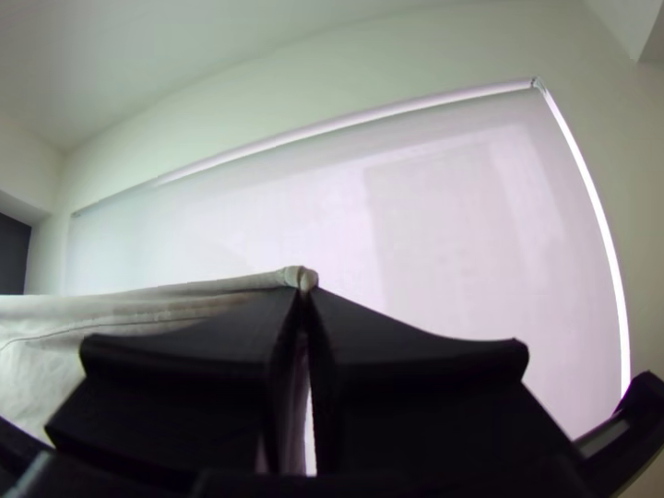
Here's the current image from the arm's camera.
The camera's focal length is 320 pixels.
**Question:** Which is closer: the surface at <230, 179>, the surface at <211, 372>?
**Answer:** The surface at <211, 372>

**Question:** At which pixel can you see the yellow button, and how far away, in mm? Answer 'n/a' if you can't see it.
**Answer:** n/a

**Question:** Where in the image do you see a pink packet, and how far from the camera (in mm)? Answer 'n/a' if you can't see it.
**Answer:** n/a

**Question:** Give a pixel on a large pale blind, and its distance along the optical axis in mm. Answer 'n/a' if you can't see it.
**Answer:** <434, 250>, 651 millimetres

